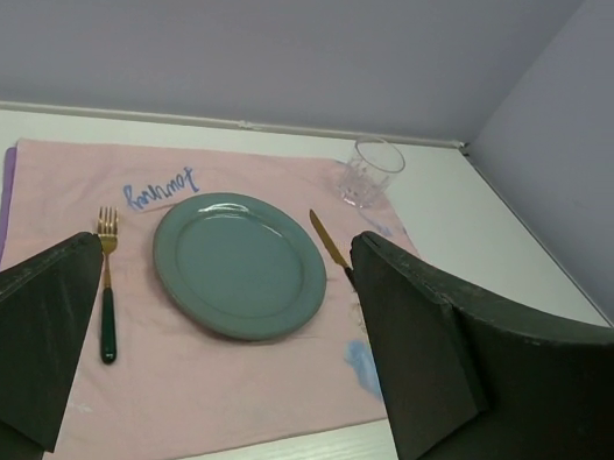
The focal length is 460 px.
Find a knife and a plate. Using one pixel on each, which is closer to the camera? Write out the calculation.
Knife: pixel (319, 228), depth ≈ 66.1 cm
Plate: pixel (239, 266), depth ≈ 56.0 cm
Depths: 56.0 < 66.1
Closer to the camera: plate
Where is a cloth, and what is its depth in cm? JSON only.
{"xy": [185, 390], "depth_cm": 43.9}
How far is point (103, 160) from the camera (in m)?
0.637
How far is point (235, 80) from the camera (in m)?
0.761
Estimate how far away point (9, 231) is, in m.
0.510
